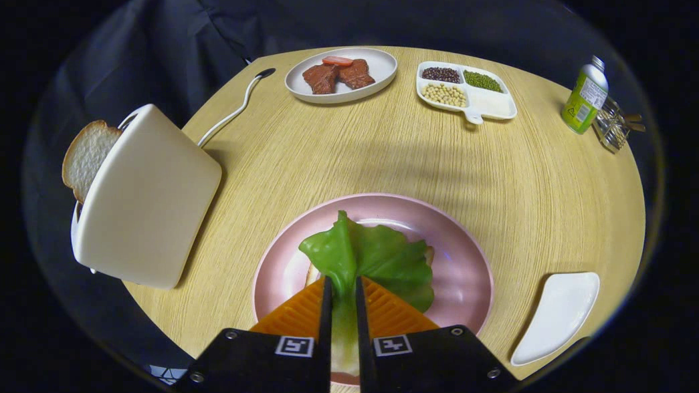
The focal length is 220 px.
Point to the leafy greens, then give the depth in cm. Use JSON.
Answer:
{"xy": [370, 257], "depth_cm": 15.0}

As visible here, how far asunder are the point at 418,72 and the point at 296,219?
0.33 m

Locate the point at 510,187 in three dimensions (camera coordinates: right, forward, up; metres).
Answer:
(0.189, 0.207, 0.011)

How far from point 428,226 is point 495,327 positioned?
0.15 m

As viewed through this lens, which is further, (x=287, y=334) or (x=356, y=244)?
(x=356, y=244)

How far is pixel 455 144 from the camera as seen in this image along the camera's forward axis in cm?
24.7

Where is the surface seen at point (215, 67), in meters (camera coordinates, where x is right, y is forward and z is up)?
(-0.552, 0.628, 0.610)

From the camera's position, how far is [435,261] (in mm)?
179

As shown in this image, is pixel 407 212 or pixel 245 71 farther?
pixel 245 71

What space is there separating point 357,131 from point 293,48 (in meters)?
0.67

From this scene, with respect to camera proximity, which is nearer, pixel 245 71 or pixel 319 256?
pixel 319 256

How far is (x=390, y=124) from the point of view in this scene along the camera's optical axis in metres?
0.28

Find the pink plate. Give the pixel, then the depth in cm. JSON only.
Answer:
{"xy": [464, 236], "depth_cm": 16.6}

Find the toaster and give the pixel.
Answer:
(147, 200)

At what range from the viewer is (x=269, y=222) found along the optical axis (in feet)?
0.80

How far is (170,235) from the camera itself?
19.3cm

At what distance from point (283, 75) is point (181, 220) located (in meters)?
0.41

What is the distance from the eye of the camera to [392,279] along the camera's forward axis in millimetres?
144

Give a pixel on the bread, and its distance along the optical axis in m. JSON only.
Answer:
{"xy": [429, 254], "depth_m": 0.177}

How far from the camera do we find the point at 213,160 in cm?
26.1

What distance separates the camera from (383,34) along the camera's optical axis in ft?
1.48
